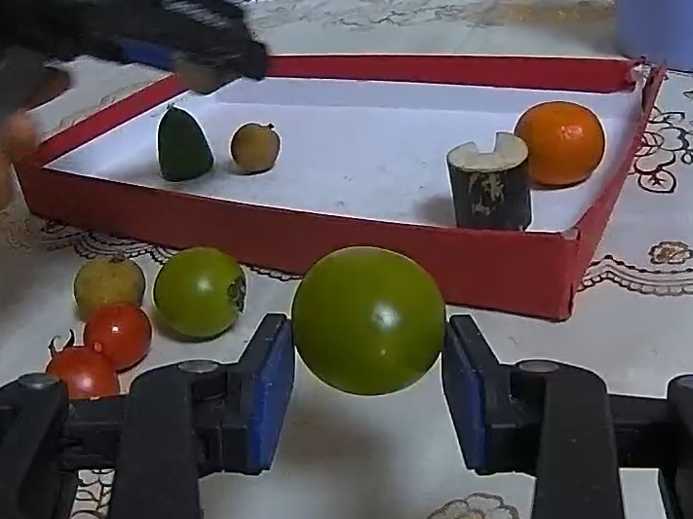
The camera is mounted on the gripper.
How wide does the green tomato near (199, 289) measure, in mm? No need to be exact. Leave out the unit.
35
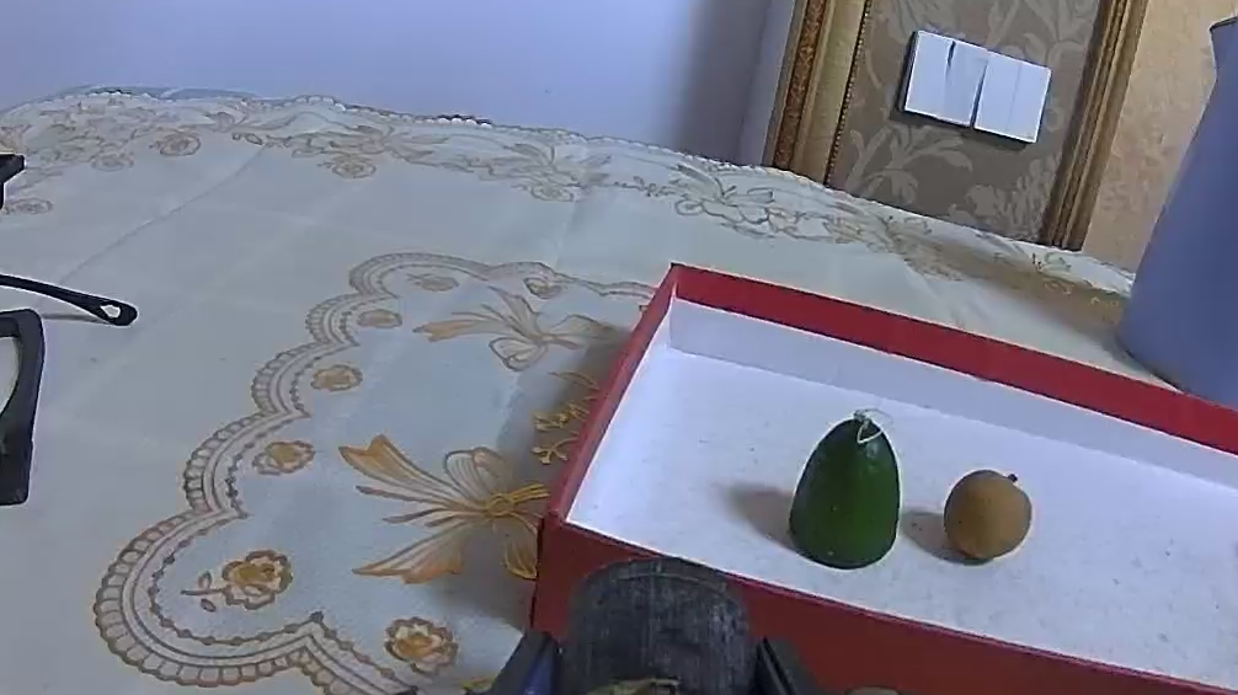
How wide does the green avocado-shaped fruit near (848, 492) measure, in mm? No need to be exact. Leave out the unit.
29
